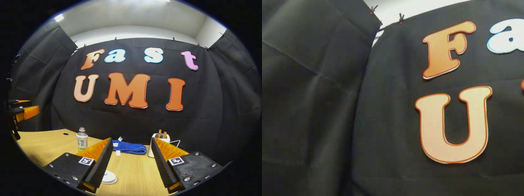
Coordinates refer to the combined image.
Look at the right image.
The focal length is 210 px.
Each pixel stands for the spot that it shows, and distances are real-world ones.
Q: Between the spot at pixel (410, 100) and the spot at pixel (420, 58), what's the distance?
A: ~9.2 inches
Q: Find the depth of the spot at pixel (410, 100).
A: ~34.6 inches
Q: What's the as-the-crow-flies distance from the spot at pixel (482, 157) to the spot at pixel (422, 48)?
A: ~25.3 inches
Q: Between the spot at pixel (474, 39) and the spot at pixel (420, 58), what's closest to the camera?
A: The spot at pixel (474, 39)
Q: Estimate depth: the spot at pixel (355, 194).
A: ~31.2 inches
Q: Which is at a greater distance from the camera, the spot at pixel (422, 48) or the spot at pixel (482, 157)?
A: The spot at pixel (422, 48)
Q: The spot at pixel (413, 93) — depth?
A: ~34.9 inches
